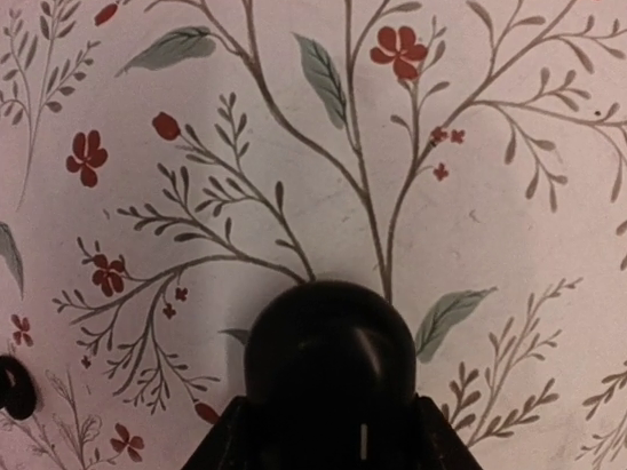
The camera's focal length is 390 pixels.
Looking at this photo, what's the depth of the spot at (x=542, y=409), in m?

That's 0.094 m.

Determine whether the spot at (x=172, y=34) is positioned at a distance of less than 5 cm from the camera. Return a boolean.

False

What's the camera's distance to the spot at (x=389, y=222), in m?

Estimated at 0.096 m.

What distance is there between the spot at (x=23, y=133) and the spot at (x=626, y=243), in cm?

Approximately 19.6 cm.

